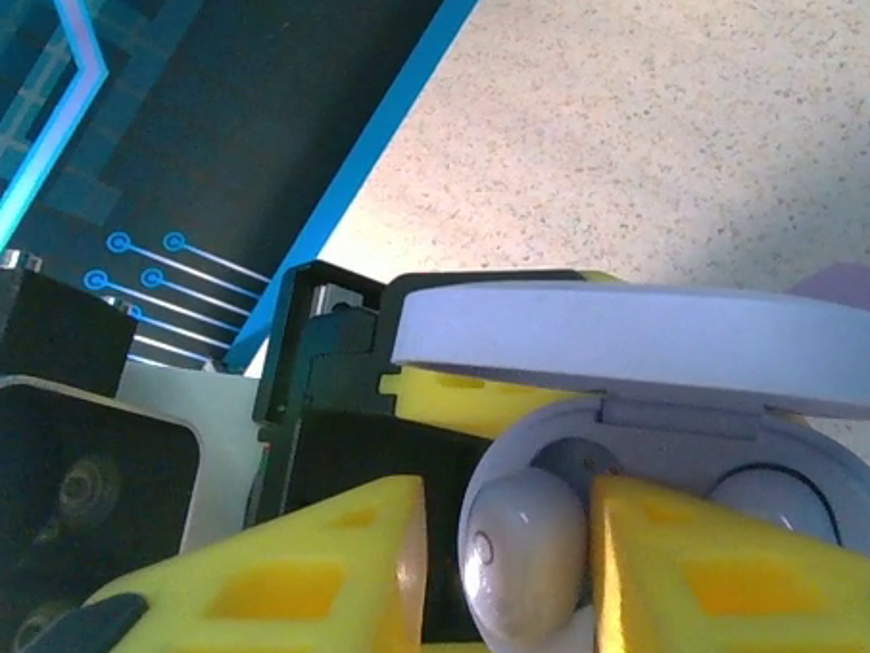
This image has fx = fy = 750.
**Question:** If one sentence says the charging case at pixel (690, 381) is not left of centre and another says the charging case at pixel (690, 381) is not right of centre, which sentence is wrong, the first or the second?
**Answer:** the second

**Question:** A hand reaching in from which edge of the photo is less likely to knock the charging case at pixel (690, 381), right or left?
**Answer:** left

